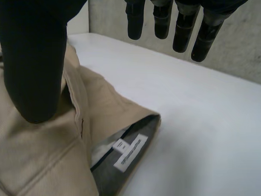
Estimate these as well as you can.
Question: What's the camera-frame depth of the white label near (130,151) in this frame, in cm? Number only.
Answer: 24.0

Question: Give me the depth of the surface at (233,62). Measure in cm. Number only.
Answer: 55.4

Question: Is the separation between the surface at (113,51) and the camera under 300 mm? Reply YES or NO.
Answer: NO.

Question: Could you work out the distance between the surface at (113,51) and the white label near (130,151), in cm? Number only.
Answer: 49.5

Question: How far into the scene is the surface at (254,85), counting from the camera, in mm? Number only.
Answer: 512

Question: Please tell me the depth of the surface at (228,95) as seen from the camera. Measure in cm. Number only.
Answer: 43.4

